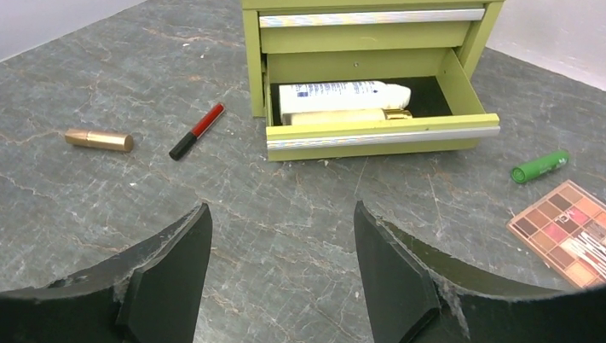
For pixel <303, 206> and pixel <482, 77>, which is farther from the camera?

pixel <482, 77>

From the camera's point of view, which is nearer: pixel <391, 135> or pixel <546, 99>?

pixel <391, 135>

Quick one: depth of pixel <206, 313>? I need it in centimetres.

approx. 31.7cm

